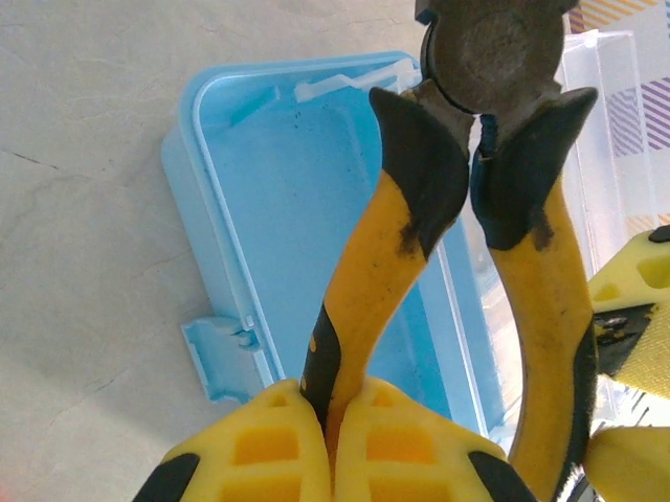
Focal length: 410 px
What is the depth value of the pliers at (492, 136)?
6.4 cm
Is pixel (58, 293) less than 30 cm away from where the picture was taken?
yes
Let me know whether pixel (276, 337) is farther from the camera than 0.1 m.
yes
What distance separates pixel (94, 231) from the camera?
20.4 cm
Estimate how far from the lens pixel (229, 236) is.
17.2 cm
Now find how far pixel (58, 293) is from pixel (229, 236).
9.5 cm
